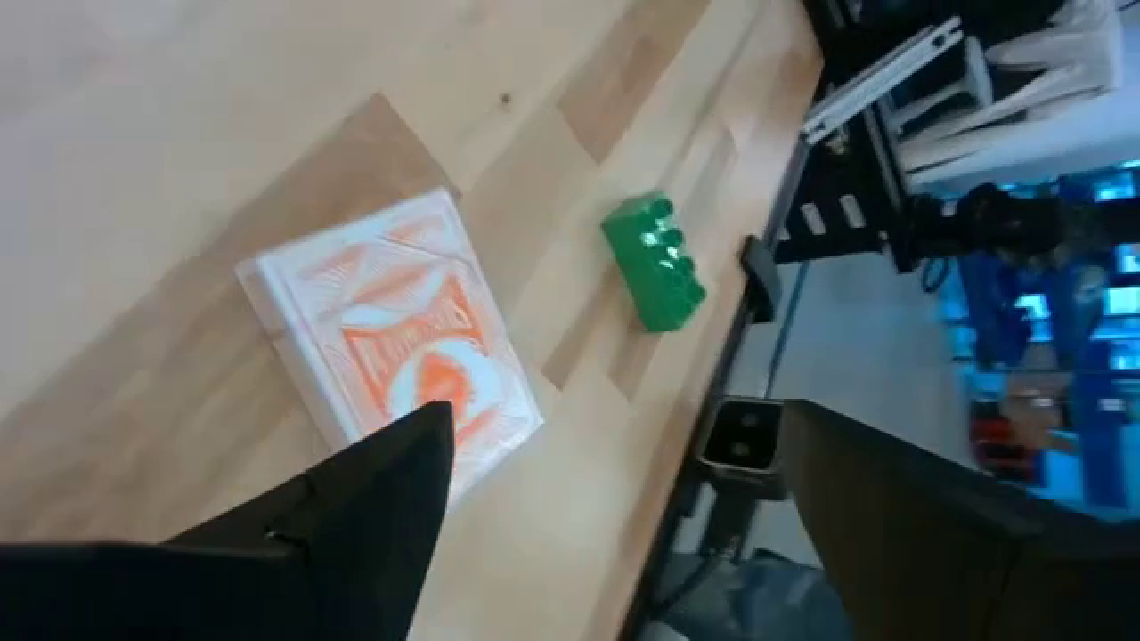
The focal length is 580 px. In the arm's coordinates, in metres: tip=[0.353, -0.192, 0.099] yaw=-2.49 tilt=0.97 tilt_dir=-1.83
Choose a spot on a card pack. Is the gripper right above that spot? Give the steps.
Card pack: pixel (401, 349)
Where the gripper would land: (347, 428)
Error right in the image ≈ 0.005 m
Error up in the image ≈ 0.024 m
Image right, in the arm's axes = (cos(yaw), sin(yaw)) = (cos(-2.49), sin(-2.49)) = (-0.795, -0.606)
Image up, in the arm's axes = (-sin(yaw), cos(yaw)) = (0.606, -0.795)
Move = error right * image right + error up * image up = 0.005 * (-0.795, -0.606) + 0.024 * (0.606, -0.795) = (0.011, -0.022) m
New position = tip + move = (0.353, -0.192) + (0.011, -0.022) = (0.364, -0.214) m
Distance to move = sqrt(0.011^2 + (-0.022)^2) = 0.025 m
Lined up (within 0.02 m)? 0.025 >= 0.02, so no
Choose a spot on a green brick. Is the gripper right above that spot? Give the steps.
Green brick: pixel (651, 267)
Where the gripper would land: (347, 428)
Error right in the image ≈ 0.138 m
Error up in the image ≈ 0.077 m
Image right, in the arm's axes = (cos(yaw), sin(yaw)) = (cos(-2.49), sin(-2.49)) = (-0.795, -0.606)
Image up, in the arm's axes = (-sin(yaw), cos(yaw)) = (0.606, -0.795)
Move = error right * image right + error up * image up = 0.138 * (-0.795, -0.606) + 0.077 * (0.606, -0.795) = (-0.063, -0.145) m
New position = tip + move = (0.353, -0.192) + (-0.063, -0.145) = (0.290, -0.337) m
Distance to move = sqrt((-0.063)^2 + (-0.145)^2) = 0.158 m
Lined up (within 0.02 m)? 0.158 >= 0.02, so no
